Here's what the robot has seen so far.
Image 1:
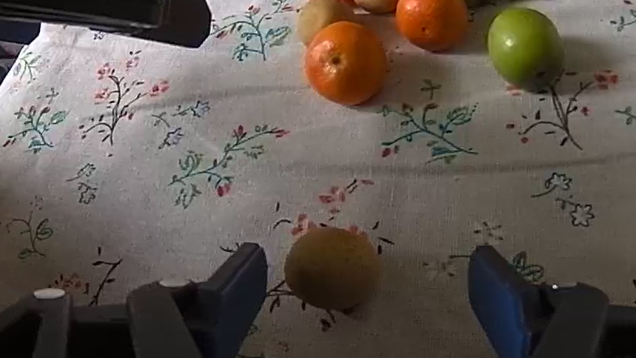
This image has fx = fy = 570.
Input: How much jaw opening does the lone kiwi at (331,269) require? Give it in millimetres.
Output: 27
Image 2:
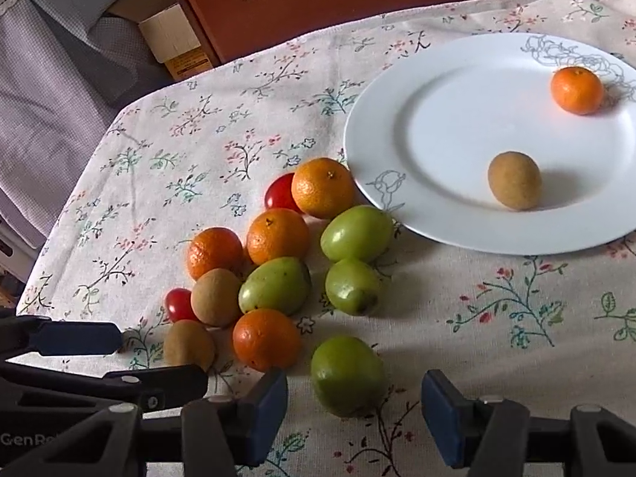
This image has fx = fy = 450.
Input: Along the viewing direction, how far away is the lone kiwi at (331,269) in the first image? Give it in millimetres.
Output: 146
